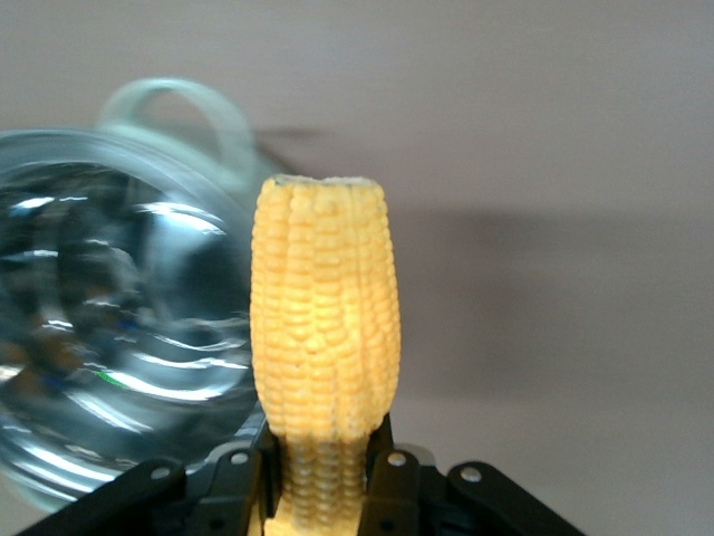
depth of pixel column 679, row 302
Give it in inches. That's 13.6 in.
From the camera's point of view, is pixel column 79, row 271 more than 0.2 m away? yes
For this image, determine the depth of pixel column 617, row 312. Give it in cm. Pixel column 617, row 312 sits about 35.2 cm away.
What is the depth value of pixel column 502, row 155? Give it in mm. That's 319 mm.
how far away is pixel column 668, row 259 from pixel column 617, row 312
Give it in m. Straight line: 0.055 m.
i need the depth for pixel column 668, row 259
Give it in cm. 33.6 cm, roughly.
